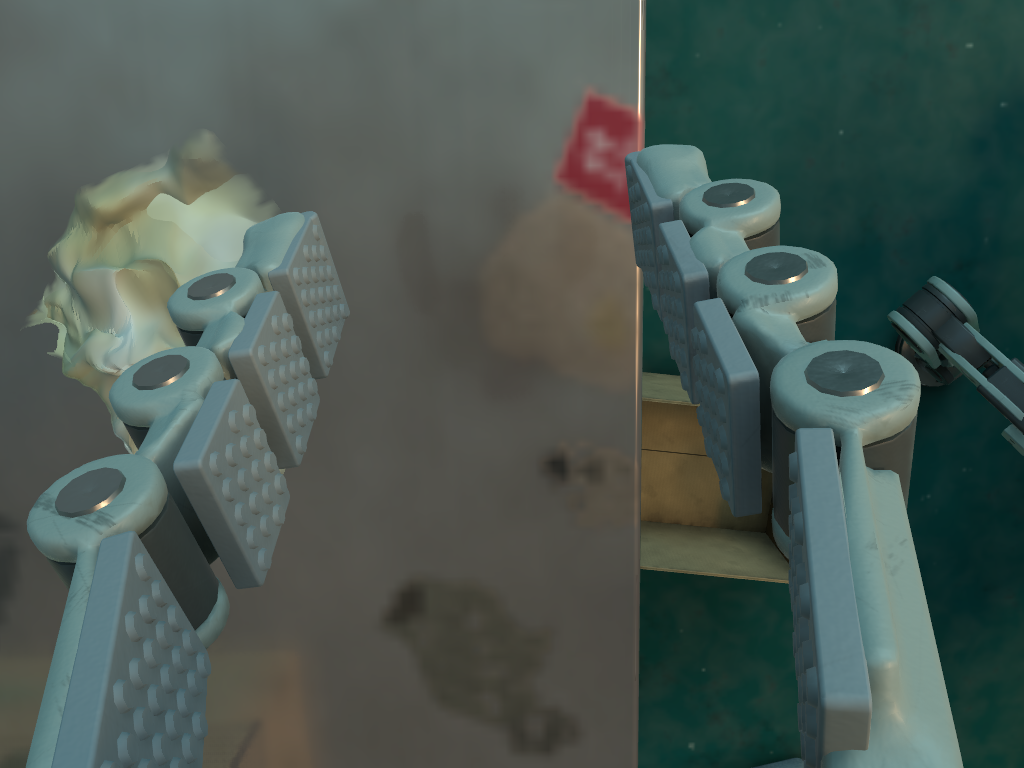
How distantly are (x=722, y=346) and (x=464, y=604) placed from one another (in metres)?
0.21

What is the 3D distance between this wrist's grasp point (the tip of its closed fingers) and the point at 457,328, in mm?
127

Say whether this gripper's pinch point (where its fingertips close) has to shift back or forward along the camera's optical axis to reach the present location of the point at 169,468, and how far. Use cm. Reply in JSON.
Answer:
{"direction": "back", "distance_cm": 4.0}

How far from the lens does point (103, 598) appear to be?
0.09m

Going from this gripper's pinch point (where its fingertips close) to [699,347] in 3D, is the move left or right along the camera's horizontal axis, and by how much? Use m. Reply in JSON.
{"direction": "right", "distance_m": 0.029}

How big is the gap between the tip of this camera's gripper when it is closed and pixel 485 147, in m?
0.13

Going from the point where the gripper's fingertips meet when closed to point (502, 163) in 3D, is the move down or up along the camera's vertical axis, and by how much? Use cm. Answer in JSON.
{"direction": "up", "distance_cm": 5.0}

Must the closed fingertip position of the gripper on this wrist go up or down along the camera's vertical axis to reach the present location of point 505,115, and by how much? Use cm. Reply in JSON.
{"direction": "up", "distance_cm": 6.3}

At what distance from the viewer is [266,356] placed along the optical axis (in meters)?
0.12

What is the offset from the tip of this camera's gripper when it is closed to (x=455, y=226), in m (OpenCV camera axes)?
(-0.012, -0.031, 0.120)

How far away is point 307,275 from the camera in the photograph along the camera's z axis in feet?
0.48

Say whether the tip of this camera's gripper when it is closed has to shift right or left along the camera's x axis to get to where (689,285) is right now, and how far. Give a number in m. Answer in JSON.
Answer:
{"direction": "right", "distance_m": 0.029}

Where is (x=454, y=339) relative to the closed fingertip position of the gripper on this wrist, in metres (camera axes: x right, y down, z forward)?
(-0.013, 0.003, 0.128)

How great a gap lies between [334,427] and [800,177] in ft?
2.96

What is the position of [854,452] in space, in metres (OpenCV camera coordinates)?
(0.033, 0.007, 0.083)

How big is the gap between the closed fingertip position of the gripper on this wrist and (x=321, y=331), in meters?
0.03

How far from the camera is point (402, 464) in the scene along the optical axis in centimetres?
28.5

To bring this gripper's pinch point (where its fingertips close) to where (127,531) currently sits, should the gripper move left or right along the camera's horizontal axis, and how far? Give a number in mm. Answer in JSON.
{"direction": "left", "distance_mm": 36}

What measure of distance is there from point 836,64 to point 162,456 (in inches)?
42.26

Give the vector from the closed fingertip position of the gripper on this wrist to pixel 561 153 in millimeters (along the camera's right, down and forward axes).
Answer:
(21, -53, 115)
